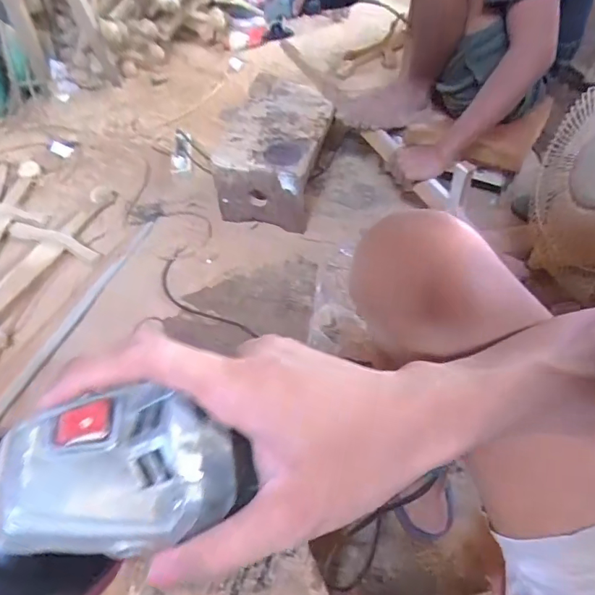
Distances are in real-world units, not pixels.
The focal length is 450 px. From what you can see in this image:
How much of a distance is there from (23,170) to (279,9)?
34.81 inches

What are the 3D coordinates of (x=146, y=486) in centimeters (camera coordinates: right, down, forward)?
(-6.1, 7.6, 17.9)

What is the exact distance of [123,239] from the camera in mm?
1122

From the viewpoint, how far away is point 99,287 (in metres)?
1.03

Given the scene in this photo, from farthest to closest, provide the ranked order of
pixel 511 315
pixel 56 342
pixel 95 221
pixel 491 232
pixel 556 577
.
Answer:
1. pixel 95 221
2. pixel 491 232
3. pixel 56 342
4. pixel 556 577
5. pixel 511 315

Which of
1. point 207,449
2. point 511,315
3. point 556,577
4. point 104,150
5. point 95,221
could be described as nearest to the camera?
point 207,449

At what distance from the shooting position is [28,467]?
17.1cm

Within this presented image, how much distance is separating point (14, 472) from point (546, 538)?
386 mm

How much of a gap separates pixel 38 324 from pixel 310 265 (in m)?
0.61

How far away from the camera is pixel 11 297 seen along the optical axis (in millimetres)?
974

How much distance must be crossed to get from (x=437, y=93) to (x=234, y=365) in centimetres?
104.4

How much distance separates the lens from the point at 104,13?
158.6 centimetres

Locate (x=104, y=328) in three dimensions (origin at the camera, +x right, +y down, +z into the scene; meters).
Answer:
(-0.419, 0.067, 0.967)

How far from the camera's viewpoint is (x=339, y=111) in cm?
113.9

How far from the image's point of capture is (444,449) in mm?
205

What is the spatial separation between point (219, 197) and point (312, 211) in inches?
9.45

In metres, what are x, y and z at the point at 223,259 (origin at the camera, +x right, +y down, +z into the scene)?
(-0.181, -0.093, 1.085)

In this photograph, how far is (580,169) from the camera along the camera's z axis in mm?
575

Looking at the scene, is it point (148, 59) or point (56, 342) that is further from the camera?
point (148, 59)

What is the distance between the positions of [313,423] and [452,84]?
1013mm

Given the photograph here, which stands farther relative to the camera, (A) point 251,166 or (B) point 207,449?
(A) point 251,166

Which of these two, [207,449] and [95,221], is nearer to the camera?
[207,449]

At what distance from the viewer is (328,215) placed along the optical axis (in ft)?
3.84
